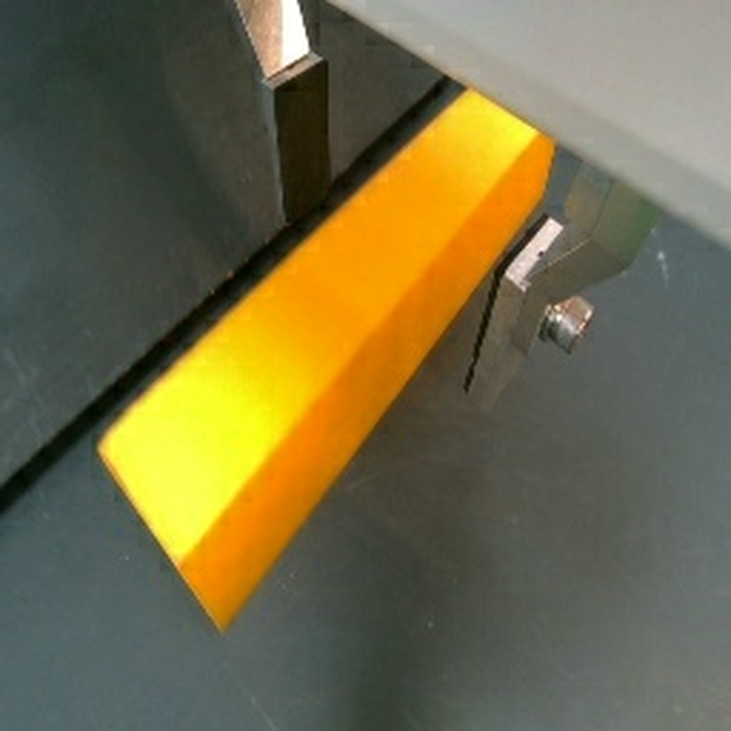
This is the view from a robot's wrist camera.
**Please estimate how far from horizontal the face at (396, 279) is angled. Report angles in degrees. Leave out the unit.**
1

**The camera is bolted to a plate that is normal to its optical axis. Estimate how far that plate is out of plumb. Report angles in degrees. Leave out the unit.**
50

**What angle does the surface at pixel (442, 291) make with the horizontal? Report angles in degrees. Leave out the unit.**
89

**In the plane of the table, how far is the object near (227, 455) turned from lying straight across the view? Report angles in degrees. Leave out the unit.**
50

